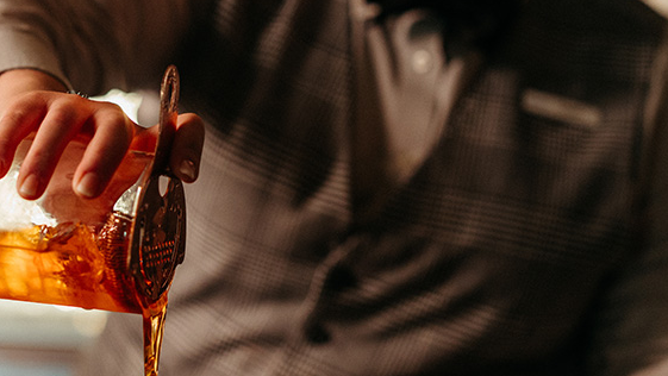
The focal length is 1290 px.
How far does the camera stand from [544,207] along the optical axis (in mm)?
1357

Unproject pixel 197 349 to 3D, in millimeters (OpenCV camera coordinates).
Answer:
(-143, 168, 1341)

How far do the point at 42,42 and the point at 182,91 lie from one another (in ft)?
1.27

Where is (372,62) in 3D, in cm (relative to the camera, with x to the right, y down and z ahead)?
(4, -13, 138)

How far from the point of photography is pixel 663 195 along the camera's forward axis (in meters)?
1.39

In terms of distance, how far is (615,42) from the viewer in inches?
56.1

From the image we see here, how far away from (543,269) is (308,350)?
258 mm

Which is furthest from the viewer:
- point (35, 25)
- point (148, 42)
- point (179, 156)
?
point (148, 42)

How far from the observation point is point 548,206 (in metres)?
1.36

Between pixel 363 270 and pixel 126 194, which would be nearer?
pixel 126 194

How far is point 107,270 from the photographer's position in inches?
28.7

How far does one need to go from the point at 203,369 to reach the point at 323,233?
0.19m

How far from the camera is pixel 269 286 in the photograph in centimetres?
132

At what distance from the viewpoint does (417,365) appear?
51.8 inches

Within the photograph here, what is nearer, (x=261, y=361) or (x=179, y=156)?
(x=179, y=156)

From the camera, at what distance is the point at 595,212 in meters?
1.36

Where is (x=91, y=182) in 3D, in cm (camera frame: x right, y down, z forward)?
(-13, 0, 68)

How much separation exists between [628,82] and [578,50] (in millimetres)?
63

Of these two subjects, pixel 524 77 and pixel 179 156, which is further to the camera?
pixel 524 77

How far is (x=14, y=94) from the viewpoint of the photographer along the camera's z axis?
2.84ft

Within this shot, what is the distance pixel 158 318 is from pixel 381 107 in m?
0.65

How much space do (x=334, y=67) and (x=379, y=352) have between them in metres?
0.29

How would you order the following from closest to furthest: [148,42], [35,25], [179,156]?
[179,156]
[35,25]
[148,42]
